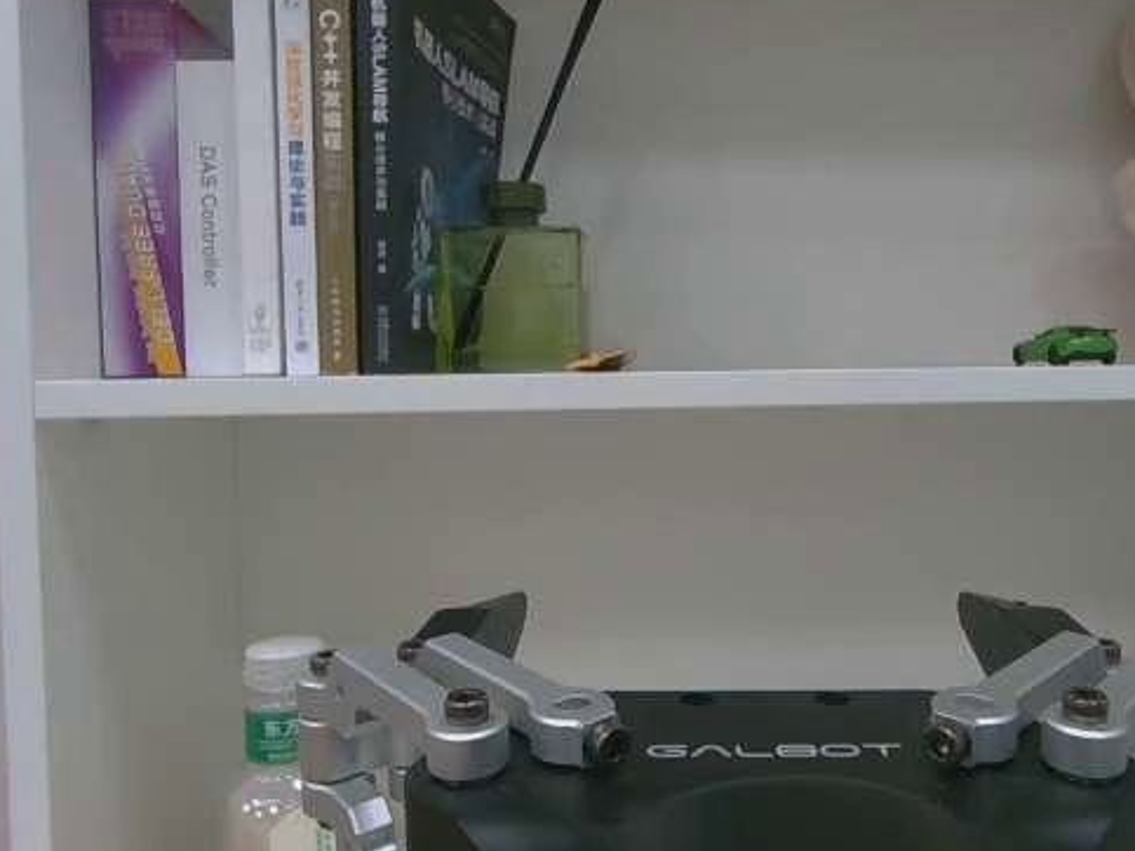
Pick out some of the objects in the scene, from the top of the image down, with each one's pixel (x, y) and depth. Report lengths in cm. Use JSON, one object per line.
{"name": "white book", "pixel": [207, 196], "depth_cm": 49.1}
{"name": "green glass diffuser bottle", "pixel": [511, 287], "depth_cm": 56.6}
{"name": "green toy car", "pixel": [1063, 344], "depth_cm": 55.9}

